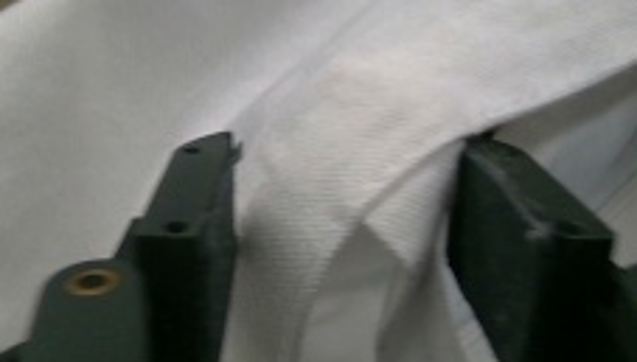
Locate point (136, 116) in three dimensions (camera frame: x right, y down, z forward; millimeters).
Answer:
(-44, -15, 144)

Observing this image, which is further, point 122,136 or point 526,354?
point 122,136

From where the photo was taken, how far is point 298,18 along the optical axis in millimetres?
156

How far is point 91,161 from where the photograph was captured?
0.457 ft

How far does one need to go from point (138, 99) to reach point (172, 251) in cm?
7.8

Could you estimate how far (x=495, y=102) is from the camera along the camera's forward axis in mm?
102

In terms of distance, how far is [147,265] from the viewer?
0.076 metres

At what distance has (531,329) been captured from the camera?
0.077 metres

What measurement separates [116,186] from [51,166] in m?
0.015

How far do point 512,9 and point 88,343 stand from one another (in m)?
0.093

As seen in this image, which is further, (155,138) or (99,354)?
(155,138)

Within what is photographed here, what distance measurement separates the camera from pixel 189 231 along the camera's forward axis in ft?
0.250

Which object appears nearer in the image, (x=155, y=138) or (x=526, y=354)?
(x=526, y=354)

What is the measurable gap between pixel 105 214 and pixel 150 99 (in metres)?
0.029

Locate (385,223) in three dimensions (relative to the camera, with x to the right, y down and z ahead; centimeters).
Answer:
(1.0, 0.6, 9.4)

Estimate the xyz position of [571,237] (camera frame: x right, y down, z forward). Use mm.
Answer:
(29, 7, 73)

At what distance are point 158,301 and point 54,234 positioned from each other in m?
0.071

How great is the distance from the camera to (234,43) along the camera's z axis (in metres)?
0.151

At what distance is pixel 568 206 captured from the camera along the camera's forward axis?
0.081 m

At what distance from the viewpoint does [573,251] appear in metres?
0.074

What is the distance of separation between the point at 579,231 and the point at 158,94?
10.3cm
